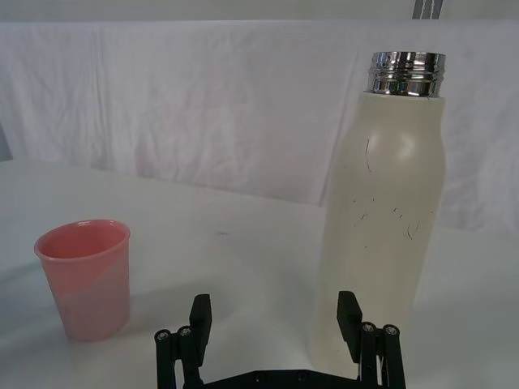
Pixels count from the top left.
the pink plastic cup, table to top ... 84 millimeters
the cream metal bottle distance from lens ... 175 millimeters
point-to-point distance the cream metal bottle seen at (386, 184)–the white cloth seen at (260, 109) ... 465 millimeters
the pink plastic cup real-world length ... 98 millimeters
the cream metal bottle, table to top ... 221 millimeters
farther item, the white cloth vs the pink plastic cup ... the white cloth
